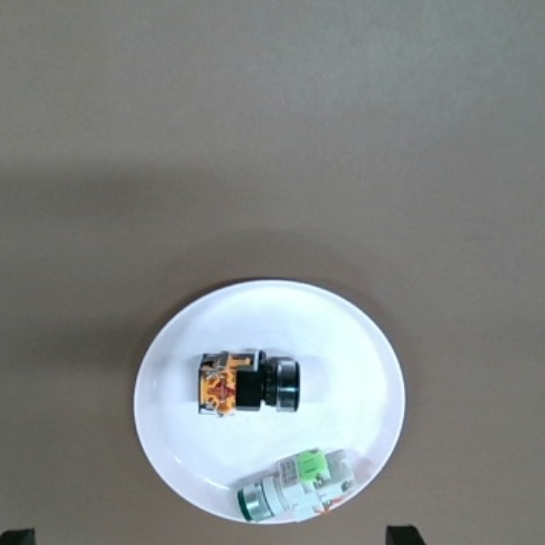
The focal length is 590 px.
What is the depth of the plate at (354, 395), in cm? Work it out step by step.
Real size ≈ 18.5 cm
Edges: (134, 420), (402, 375)
Size in pixels = √((402 − 134)² + (420 − 375)²) = 272 px
Distance from the camera = focal length × real size / size in pixels = 590 × 18.5 / 272 = 40.1 cm
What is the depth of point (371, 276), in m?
0.40
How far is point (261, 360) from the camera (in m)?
0.39
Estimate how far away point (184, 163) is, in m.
0.37
